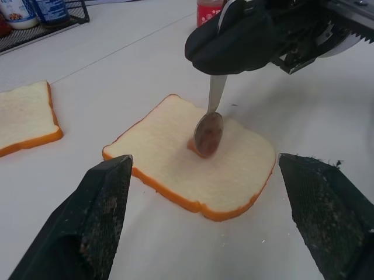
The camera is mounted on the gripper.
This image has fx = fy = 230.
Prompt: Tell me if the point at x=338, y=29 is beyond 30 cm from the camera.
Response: No

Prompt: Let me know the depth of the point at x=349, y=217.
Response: Approx. 6.1 cm

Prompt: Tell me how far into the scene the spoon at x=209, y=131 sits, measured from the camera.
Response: Approx. 18.3 cm

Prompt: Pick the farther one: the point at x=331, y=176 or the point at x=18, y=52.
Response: The point at x=18, y=52

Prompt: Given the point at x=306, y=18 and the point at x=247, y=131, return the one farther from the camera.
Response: The point at x=247, y=131

